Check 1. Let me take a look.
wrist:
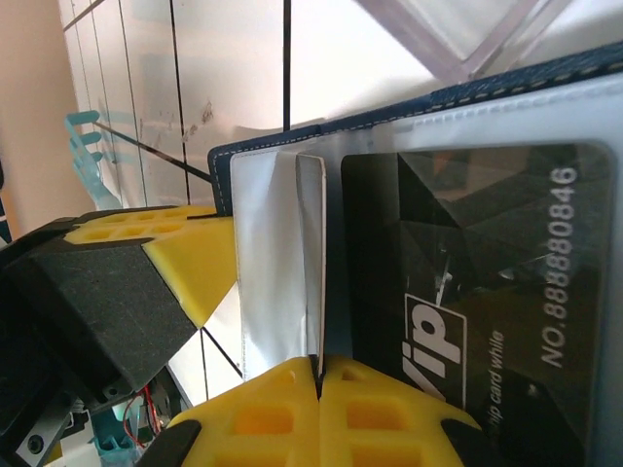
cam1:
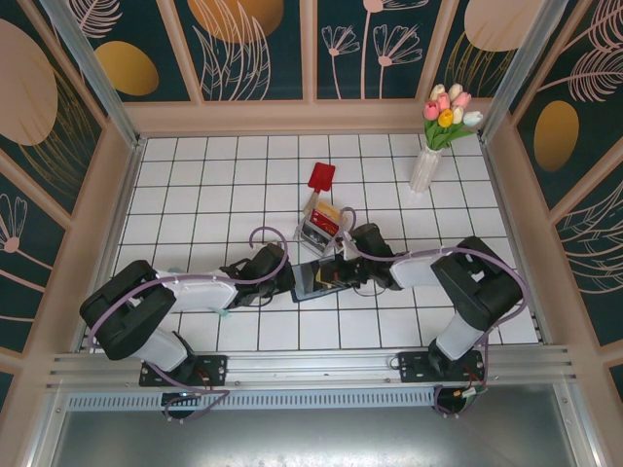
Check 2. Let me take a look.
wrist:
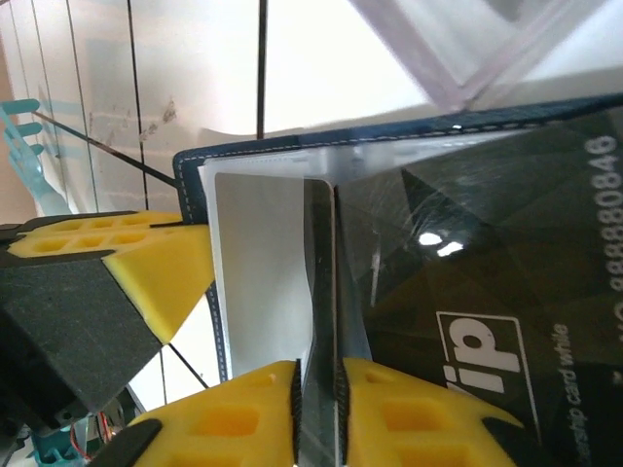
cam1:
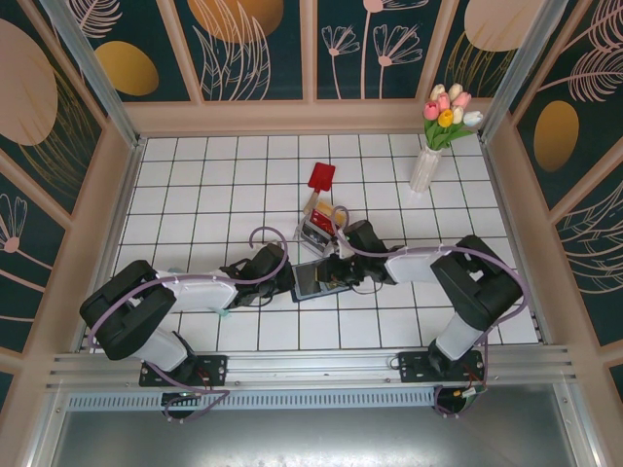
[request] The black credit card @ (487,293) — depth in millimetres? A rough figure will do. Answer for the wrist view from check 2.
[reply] The depth of the black credit card @ (487,293) is 64mm.
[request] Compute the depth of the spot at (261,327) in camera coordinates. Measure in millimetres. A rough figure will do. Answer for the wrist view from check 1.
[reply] The spot at (261,327) sits 136mm from the camera.
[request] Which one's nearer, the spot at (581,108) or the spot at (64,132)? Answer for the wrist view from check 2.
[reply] Of the spot at (581,108) and the spot at (64,132), the lower depth value goes to the spot at (581,108).
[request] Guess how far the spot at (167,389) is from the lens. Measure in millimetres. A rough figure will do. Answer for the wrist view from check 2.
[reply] The camera's distance to the spot at (167,389) comes out to 244mm.
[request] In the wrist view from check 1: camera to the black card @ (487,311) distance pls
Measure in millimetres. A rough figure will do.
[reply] From the lens, the black card @ (487,311) is about 64mm away.
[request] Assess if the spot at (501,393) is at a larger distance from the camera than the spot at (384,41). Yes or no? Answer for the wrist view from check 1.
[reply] No
